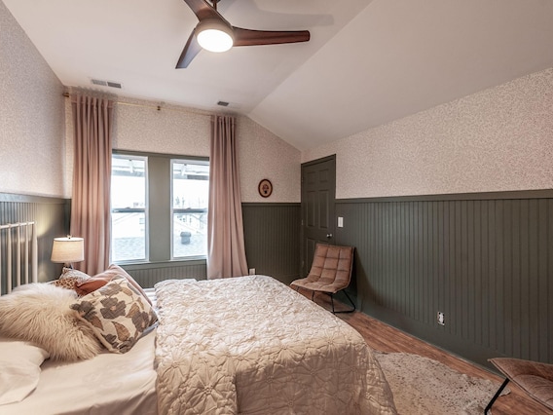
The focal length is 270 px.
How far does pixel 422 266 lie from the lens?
2833mm

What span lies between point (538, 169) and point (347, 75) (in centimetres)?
172

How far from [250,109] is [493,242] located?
3260 millimetres

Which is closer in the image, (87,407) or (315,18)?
(87,407)

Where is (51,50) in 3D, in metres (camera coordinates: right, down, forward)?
(-2.12, -1.48, 2.42)

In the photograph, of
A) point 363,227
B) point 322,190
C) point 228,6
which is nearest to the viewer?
point 228,6

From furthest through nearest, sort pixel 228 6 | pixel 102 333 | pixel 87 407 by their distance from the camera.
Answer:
pixel 228 6 → pixel 102 333 → pixel 87 407

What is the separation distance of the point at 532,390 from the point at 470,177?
1597 millimetres

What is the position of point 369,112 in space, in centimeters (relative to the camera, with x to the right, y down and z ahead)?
(105, -109, 312)

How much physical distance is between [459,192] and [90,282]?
10.1ft

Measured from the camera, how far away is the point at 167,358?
1304 millimetres

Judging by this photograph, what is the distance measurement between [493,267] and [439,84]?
161 centimetres

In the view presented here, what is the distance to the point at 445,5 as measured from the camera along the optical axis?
181cm

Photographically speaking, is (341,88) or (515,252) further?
(341,88)

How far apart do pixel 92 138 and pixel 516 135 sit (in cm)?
427

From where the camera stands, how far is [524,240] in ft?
6.92

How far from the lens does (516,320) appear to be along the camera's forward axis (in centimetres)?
215

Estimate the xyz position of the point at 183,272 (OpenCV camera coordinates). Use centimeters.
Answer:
(-137, 95, 387)

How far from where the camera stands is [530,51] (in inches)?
74.8

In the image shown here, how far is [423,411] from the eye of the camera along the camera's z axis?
1.77 meters

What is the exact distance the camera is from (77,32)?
2175 mm

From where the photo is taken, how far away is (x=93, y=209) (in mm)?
3208

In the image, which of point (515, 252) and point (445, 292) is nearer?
point (515, 252)
